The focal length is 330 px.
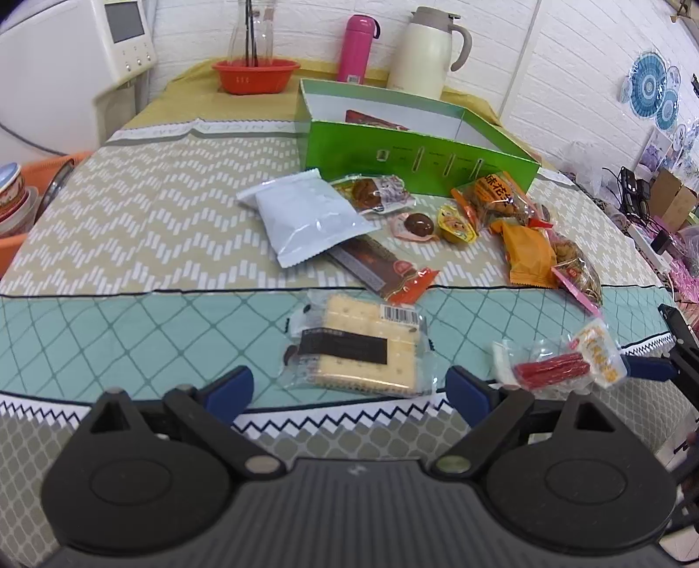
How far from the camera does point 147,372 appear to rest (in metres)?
0.149

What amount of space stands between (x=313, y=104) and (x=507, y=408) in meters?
0.473

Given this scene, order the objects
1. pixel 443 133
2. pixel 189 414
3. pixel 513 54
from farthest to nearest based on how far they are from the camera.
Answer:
1. pixel 513 54
2. pixel 443 133
3. pixel 189 414

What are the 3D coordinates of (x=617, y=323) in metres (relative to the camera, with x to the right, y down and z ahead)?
(0.276, 0.036, 0.267)

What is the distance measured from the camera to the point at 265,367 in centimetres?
17.1

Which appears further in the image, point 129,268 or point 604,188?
point 604,188

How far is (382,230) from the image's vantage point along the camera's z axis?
10.93 inches

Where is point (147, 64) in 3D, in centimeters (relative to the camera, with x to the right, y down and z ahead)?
(-45.8, -48.5, 45.7)

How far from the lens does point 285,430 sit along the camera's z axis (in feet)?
0.489

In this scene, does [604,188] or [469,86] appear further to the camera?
[604,188]

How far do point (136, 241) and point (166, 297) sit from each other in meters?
0.073

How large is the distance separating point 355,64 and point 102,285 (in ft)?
2.199

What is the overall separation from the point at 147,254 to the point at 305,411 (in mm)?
165

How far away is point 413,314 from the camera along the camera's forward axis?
204 mm

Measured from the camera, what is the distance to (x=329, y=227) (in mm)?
224

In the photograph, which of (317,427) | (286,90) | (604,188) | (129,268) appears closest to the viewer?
(317,427)

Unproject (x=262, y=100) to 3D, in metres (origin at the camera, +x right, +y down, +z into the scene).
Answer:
(-0.176, -0.341, 0.495)

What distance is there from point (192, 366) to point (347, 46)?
709mm

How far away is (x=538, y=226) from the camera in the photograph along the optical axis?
31.6cm

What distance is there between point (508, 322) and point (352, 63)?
2.126 ft

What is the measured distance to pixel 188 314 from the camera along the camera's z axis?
0.181m

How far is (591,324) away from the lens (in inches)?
8.85

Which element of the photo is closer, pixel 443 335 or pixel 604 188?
pixel 443 335
